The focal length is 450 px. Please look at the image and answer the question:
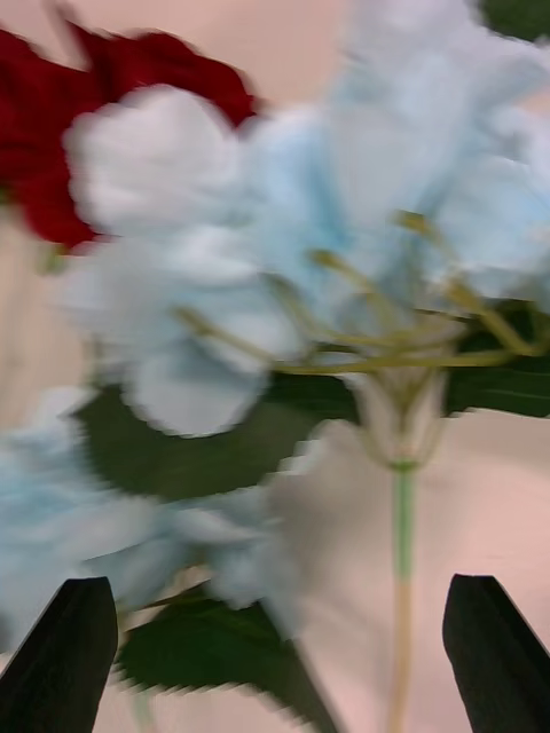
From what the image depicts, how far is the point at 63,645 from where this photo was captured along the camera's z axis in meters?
0.083

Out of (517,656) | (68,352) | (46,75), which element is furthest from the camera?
(68,352)

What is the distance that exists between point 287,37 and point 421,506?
0.619 ft

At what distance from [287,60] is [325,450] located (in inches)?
6.11

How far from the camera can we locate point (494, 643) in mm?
82

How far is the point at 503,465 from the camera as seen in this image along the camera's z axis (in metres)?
0.159

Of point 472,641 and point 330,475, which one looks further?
point 330,475

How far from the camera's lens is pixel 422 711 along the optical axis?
0.184 m

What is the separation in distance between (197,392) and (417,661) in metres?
0.147

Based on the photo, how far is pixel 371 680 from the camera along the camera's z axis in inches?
7.56

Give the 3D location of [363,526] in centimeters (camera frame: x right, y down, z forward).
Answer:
(3.9, 6.5, 18.4)

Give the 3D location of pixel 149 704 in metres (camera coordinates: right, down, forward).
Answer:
(-0.067, 0.190, 0.251)

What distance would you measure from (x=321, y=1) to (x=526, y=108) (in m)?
0.085

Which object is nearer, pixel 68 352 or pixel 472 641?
pixel 472 641

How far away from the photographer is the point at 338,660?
0.197 metres

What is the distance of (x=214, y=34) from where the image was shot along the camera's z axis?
0.602 ft

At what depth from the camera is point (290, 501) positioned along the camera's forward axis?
7.77 inches
